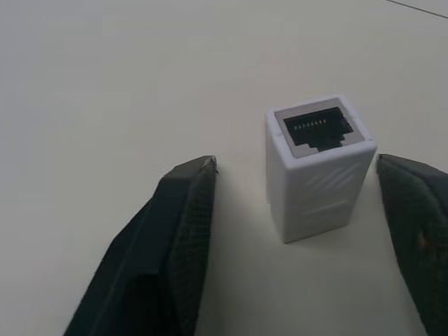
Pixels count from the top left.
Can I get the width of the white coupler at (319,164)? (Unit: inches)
1.1 in
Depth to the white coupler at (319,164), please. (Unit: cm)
7.7 cm
